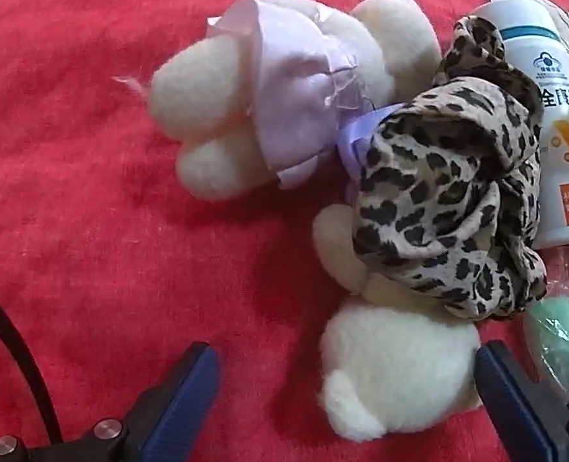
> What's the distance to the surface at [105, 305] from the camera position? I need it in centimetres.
11.9cm
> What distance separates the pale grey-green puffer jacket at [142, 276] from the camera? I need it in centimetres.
I can't spot any pale grey-green puffer jacket.
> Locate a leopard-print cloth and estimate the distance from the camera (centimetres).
[445, 177], 8.3cm
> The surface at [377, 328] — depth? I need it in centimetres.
9.7cm
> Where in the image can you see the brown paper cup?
This image doesn't seem to have a brown paper cup in it.
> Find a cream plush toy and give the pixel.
[284, 93]
